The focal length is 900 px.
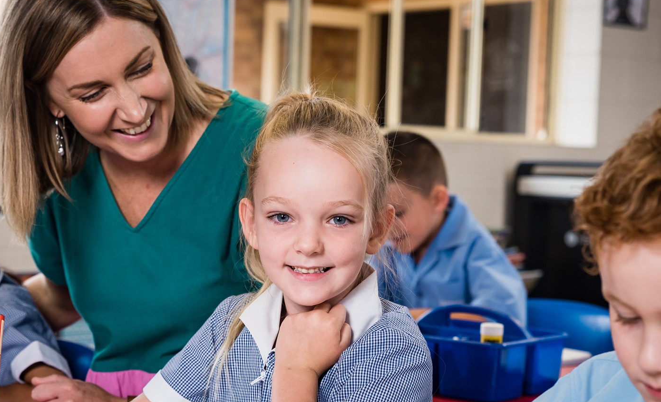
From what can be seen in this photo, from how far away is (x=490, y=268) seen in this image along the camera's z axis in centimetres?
260

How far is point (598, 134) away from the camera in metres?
5.40

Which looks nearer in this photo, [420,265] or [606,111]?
[420,265]

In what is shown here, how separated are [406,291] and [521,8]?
429 centimetres

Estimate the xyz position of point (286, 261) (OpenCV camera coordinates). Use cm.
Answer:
(-6, 8, 116)

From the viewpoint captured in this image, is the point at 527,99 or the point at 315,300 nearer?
the point at 315,300

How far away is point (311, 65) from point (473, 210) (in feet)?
4.04

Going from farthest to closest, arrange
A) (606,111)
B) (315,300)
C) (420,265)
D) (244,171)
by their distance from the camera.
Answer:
1. (606,111)
2. (420,265)
3. (244,171)
4. (315,300)

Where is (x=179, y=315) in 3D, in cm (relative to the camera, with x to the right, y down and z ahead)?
(-25, 19, 151)

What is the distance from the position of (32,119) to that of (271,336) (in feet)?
2.11

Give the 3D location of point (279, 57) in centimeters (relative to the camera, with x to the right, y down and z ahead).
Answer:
(-26, -74, 470)

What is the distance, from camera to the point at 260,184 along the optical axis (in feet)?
4.07

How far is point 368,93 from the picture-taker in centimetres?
564

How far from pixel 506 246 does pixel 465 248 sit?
7.68 feet

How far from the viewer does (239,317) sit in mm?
1261

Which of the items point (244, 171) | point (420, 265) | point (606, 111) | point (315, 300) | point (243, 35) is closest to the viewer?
point (315, 300)

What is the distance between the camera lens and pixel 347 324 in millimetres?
1167

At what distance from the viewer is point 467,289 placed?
2.64 metres

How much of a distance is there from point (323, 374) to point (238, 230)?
0.43 metres

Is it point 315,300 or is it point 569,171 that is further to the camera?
point 569,171

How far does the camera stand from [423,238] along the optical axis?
2.68 m

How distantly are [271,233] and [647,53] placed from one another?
4.97 metres

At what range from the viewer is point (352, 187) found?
1.17 metres
